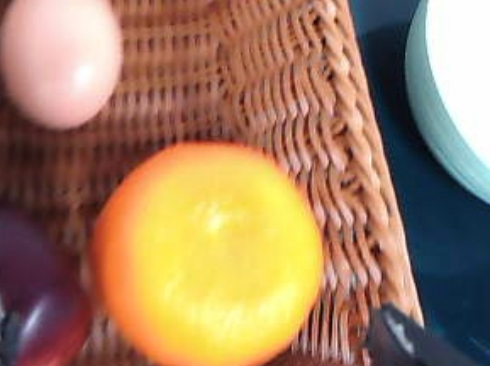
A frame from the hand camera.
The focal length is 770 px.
> Suppose the robot spins its wrist half a turn around the camera's viewing axis. Would the egg seen at (60, 38) then appear left or right of the orange seen at (206, 241)?
Right
> Suppose the camera were aimed squarely at the orange seen at (206, 241). Which way, right or left, should it pan to center the egg seen at (60, 38)?
Left
> If a horizontal line swept down the image from its top edge, which would it touch first, the orange seen at (206, 241) or the egg seen at (60, 38)?
The egg
